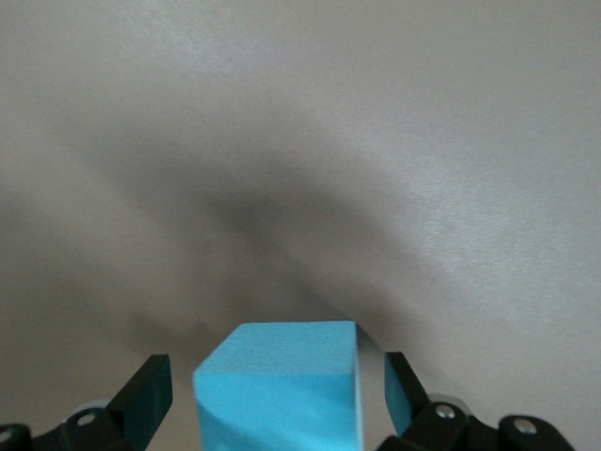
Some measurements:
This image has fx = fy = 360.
Along the viewing direction, how far away is point [453, 345]? No need to be exact.
7 inches
Along the viewing direction, how far away is point [446, 27]? No need to be exact.
6 inches
Along the viewing direction, how far away is point [225, 73]? No need to be exact.
7 inches
Along the viewing direction, how far away is point [468, 28]? No need to be exact.
6 inches
Along the viewing direction, how far away is point [84, 356]? No need to be exact.
8 inches
Along the viewing direction, how far away is point [299, 62]? No need to be exact.
7 inches
Find the depth of point [487, 219]. No need to be exact.
6 inches
